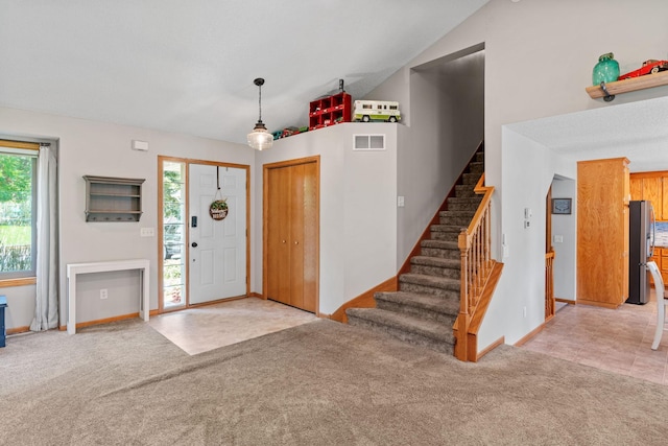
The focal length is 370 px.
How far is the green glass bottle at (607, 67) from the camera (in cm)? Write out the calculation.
Edges: (606, 53), (606, 83)
Real size ~ 22.5 cm
Apparent size = 83 - 53 = 30 px
Distance = focal length * real size / apparent size = 370 * 22.5 / 30 = 277.5 cm
